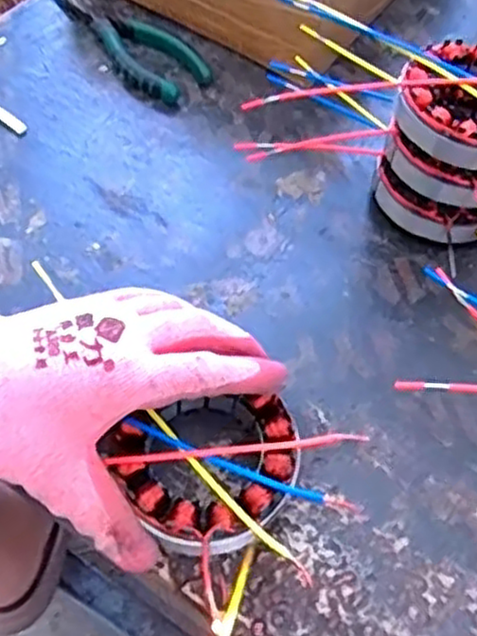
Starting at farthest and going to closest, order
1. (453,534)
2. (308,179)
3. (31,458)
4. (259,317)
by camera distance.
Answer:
1. (308,179)
2. (259,317)
3. (453,534)
4. (31,458)

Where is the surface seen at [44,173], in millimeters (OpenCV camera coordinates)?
(-124, -92, 467)

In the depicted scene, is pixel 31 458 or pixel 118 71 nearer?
pixel 31 458

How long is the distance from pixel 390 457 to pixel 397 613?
0.073 meters

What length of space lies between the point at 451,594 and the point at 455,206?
213mm

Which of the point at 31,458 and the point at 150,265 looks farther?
the point at 150,265

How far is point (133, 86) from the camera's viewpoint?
511 millimetres

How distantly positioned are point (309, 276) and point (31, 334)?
0.182m

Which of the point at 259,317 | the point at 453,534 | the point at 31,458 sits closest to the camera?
the point at 31,458

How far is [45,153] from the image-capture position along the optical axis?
47.7 cm

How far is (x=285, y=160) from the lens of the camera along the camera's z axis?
0.489 m

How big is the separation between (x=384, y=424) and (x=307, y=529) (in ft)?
0.233

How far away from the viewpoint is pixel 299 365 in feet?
1.340

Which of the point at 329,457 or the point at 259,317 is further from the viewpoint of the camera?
the point at 259,317

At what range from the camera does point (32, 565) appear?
695 mm

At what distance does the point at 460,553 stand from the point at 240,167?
0.869 ft

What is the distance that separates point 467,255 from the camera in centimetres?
45.4

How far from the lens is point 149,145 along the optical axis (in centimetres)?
48.7

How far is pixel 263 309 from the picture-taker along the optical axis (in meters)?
0.428

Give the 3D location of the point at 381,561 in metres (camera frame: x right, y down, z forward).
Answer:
(0.068, 0.114, 0.357)

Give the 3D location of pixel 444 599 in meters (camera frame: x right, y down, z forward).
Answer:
(0.095, 0.129, 0.349)

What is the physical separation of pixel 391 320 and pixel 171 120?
0.207 m

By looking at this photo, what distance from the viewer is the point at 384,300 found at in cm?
43.7
